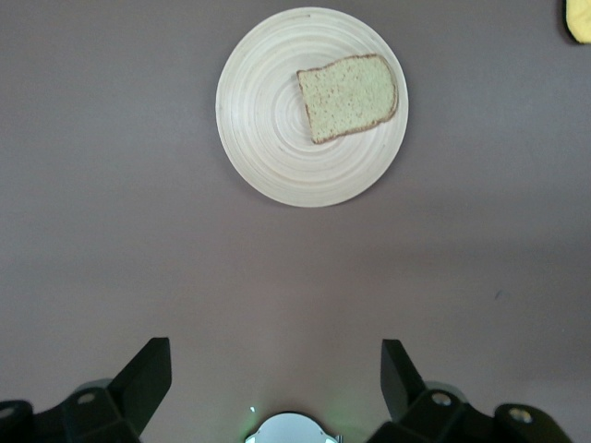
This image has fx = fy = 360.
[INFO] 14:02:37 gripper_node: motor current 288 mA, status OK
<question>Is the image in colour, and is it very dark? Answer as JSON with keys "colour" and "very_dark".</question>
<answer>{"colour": true, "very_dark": false}</answer>
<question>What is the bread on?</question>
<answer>The slice of bread is on a round, pale plate.</answer>
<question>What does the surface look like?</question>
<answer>Plain, smooth and grey</answer>
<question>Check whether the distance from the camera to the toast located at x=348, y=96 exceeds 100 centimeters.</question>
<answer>No</answer>
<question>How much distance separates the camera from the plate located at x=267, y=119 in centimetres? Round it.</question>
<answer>Approximately 60 centimeters</answer>
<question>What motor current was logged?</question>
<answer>288 mA</answer>
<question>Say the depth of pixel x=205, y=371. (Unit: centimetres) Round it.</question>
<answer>Approximately 71 centimeters</answer>
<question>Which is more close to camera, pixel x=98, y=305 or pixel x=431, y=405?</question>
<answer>Pixel x=431, y=405</answer>
